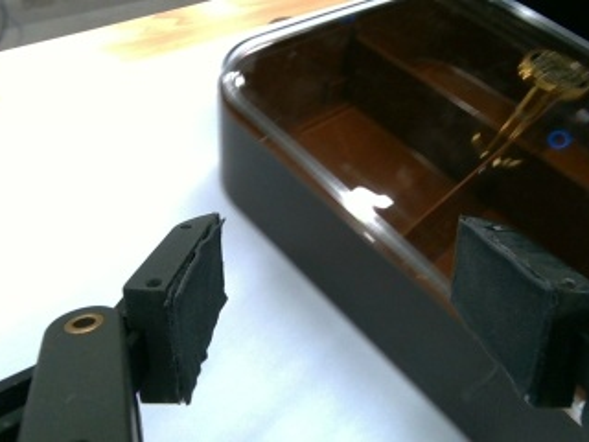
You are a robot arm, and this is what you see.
**Question:** How far does the white table at x=52, y=185 lie from the point of view of this shot?
**Answer:** Maybe 22.8 centimeters.

**Question:** Quick check: how far is the white table at x=52, y=185 from the point at x=586, y=192?
**Answer:** Somewhere around 29.0 centimeters.

**Question:** Tell me how far into the scene the point at x=98, y=288 sits, measured from the camera.
**Answer:** It's roughly 19.6 centimeters from the lens.

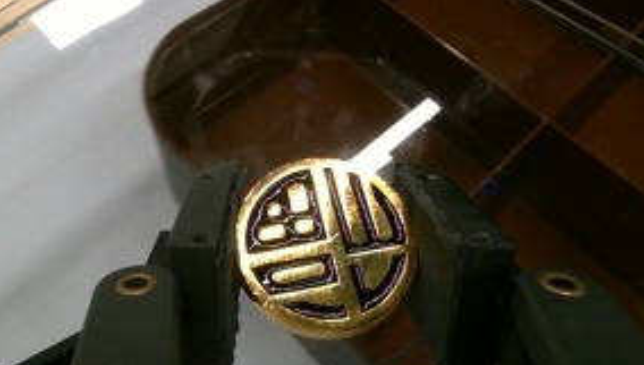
**Question:** How far does the round gold emblem at x=323, y=248 lie from the point of view of this shot?
**Answer:** Maybe 9.0 centimeters.

**Question:** Quick check: how far is the point at x=465, y=245 from the round gold emblem at x=323, y=248?
**Answer:** Somewhere around 2.5 centimeters.

**Question:** Tell me how far into the scene the point at x=323, y=216 sits, measured from the camera.
**Answer:** It's roughly 9.3 centimeters from the lens.

